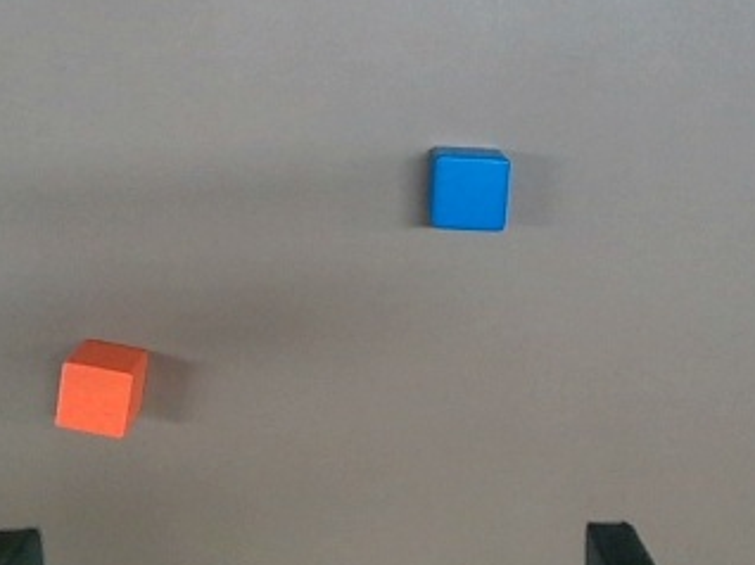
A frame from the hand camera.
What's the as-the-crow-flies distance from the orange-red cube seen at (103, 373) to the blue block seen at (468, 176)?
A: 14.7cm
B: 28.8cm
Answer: B
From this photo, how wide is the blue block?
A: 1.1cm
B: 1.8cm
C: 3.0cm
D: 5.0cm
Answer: D
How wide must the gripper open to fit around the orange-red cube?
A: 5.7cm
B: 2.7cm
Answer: A
